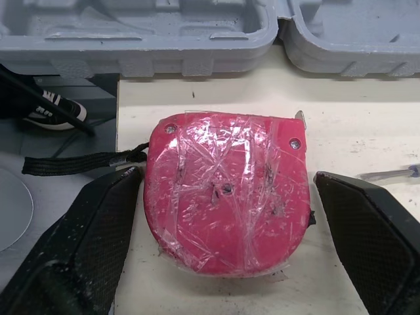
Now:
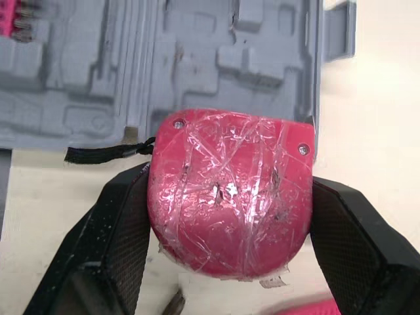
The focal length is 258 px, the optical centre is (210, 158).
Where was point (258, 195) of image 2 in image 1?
moved
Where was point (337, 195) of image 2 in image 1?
on the gripper
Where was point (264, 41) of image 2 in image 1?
out of view
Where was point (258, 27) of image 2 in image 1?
out of view
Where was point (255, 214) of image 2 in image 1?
moved
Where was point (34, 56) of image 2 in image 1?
out of view
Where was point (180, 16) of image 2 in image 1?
out of view
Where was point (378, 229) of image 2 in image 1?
on the gripper
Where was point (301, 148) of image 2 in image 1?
moved
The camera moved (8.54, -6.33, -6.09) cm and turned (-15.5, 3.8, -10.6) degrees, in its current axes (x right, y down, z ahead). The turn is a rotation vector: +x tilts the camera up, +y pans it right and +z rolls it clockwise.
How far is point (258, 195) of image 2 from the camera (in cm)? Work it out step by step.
In image 1: it moved, so can't triangulate
Depth ~ 8.6 cm
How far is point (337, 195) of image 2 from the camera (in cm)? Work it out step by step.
In image 1: it moves with the camera, so can't triangulate
Depth ~ 8.1 cm
